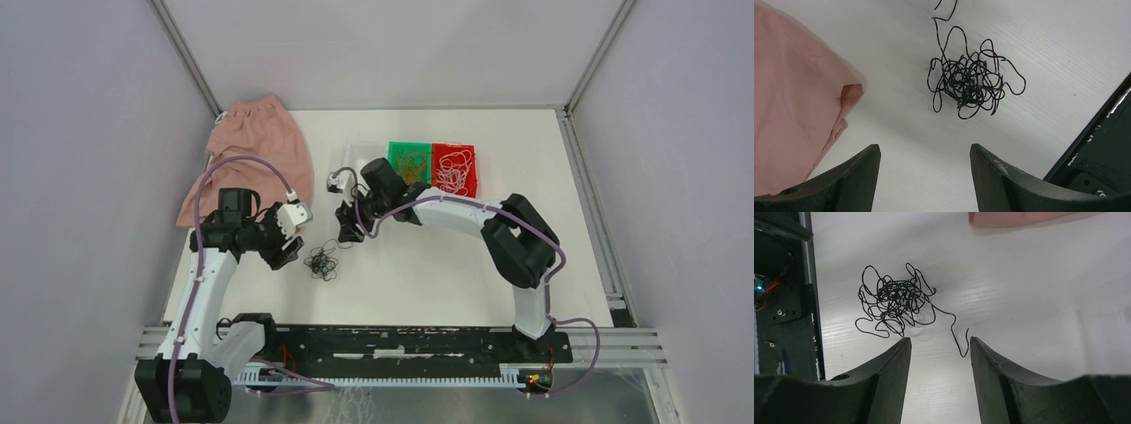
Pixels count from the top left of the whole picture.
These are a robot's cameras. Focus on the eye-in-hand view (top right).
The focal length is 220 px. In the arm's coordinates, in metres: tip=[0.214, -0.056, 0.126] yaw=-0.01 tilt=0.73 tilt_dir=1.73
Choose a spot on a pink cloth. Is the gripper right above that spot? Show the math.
Pink cloth: at (767, 95)
Where the gripper would land: (939, 120)
Gap right in the picture ≈ -0.216 m
Gap up in the picture ≈ 0.031 m
Picture right, in the arm's axes = (cos(yaw), sin(yaw)) = (cos(-0.01), sin(-0.01)) = (1.000, -0.010)
Picture up, in the arm's axes = (-sin(yaw), cos(yaw)) = (0.010, 1.000)
Move = gap right × picture right + gap up × picture up = -0.216 × (1.000, -0.010) + 0.031 × (0.010, 1.000) = (-0.216, 0.033) m
Target = tip + move = (0.214, -0.056) + (-0.216, 0.033) = (-0.002, -0.023) m
Distance to move = √((-0.216)² + 0.033²) = 0.219 m
Lined up (within 0.02 m)? 0.219 ≥ 0.02, so no
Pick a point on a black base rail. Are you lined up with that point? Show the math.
Black base rail: at (1107, 145)
Where the gripper would land: (939, 120)
Gap right in the picture ≈ 0.194 m
Gap up in the picture ≈ -0.027 m
Picture right, in the arm's axes = (cos(yaw), sin(yaw)) = (cos(-0.01), sin(-0.01)) = (1.000, -0.010)
Picture up, in the arm's axes = (-sin(yaw), cos(yaw)) = (0.010, 1.000)
Move = gap right × picture right + gap up × picture up = 0.194 × (1.000, -0.010) + (-0.027) × (0.010, 1.000) = (0.194, -0.029) m
Target = tip + move = (0.214, -0.056) + (0.194, -0.029) = (0.408, -0.085) m
Distance to move = √(0.194² + (-0.029)²) = 0.196 m
Lined up (within 0.02 m)? 0.196 ≥ 0.02, so no
